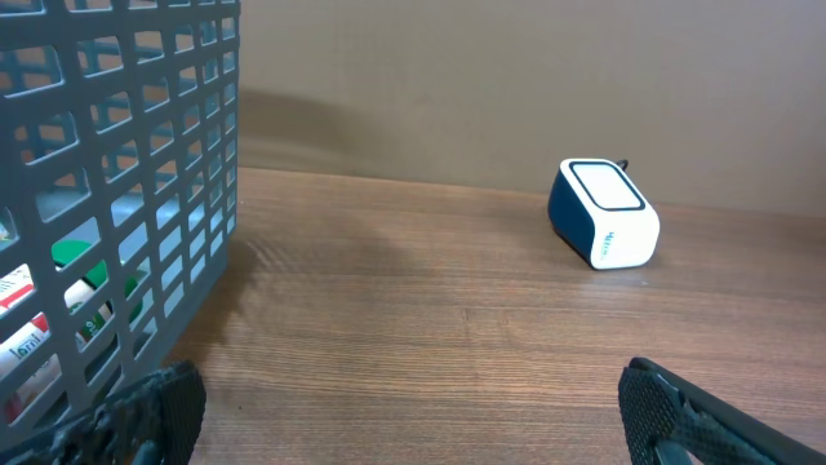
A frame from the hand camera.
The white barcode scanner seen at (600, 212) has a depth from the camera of 45.4 centimeters.
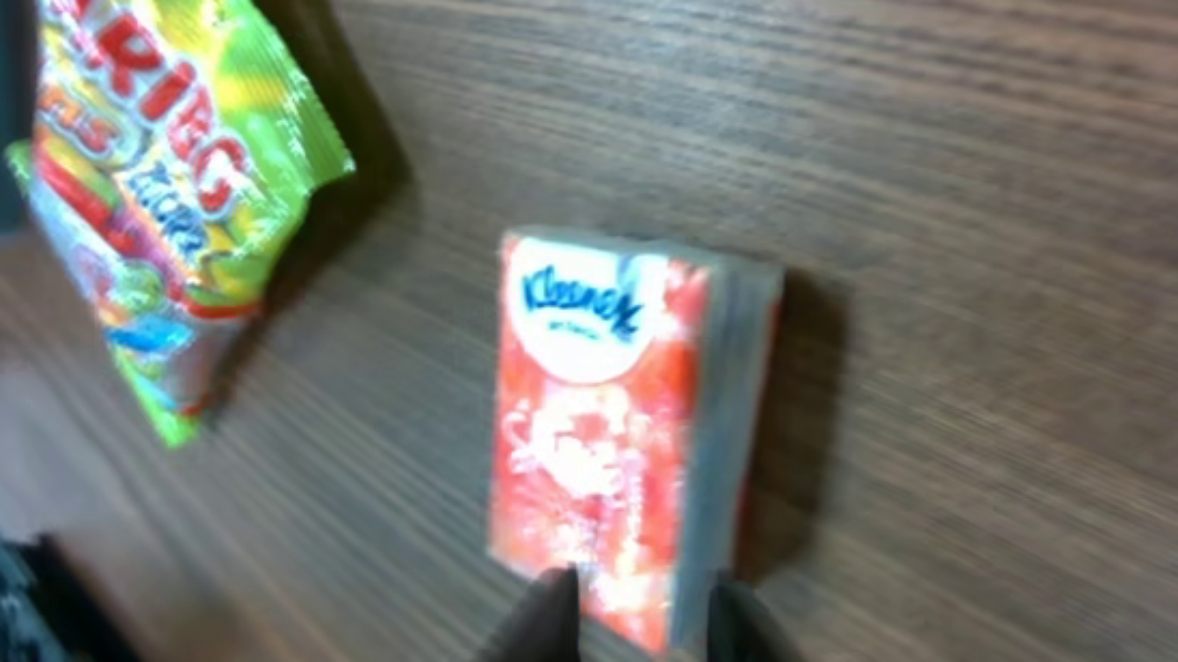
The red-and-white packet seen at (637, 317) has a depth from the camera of 11.1 centimeters.
